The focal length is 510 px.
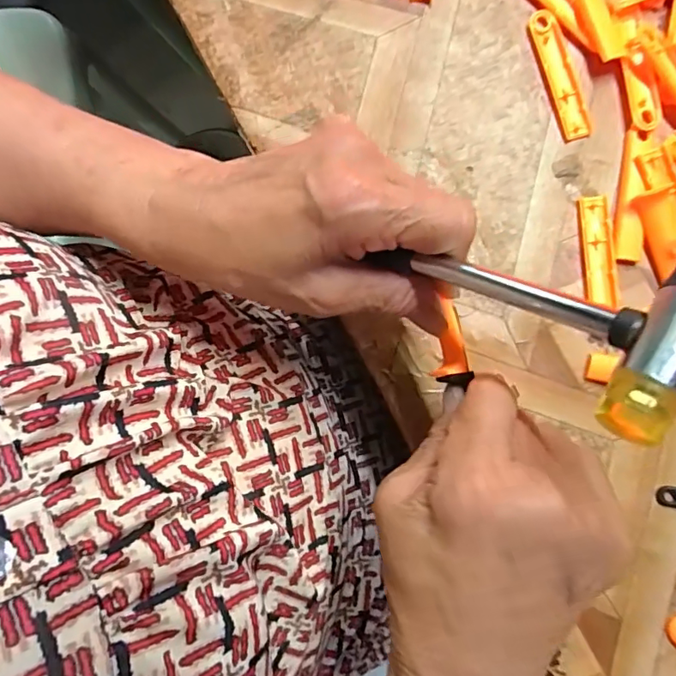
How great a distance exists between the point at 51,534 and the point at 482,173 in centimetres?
26.5

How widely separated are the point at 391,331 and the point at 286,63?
0.579ft

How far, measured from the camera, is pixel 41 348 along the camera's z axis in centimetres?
19.3

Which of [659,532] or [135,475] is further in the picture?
[659,532]

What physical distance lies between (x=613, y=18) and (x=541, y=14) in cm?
4.0

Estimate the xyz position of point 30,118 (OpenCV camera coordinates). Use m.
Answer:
(-0.146, -0.104, 0.235)

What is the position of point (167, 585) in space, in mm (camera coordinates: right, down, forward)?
(-60, 87, 179)

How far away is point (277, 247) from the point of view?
0.624 ft

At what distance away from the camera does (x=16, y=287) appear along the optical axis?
191 millimetres

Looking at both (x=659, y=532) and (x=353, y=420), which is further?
(x=353, y=420)

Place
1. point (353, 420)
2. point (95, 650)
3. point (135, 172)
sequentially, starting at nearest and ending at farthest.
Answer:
point (95, 650)
point (135, 172)
point (353, 420)

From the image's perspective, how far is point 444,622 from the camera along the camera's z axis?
179mm

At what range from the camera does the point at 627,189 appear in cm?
27.3

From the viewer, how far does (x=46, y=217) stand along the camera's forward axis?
239 millimetres

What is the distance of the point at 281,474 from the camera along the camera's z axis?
0.862ft

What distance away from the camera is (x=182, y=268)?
0.693 ft

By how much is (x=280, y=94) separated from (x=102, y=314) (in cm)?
17.4

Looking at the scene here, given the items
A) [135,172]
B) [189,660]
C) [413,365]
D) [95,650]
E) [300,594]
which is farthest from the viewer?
[413,365]

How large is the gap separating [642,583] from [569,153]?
0.229 metres

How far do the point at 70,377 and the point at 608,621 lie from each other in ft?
0.921

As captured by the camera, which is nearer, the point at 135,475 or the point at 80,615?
the point at 80,615

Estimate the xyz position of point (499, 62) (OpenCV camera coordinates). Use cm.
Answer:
(9.3, -16.0, 29.2)

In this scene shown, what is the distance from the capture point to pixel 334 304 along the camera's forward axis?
0.206 metres
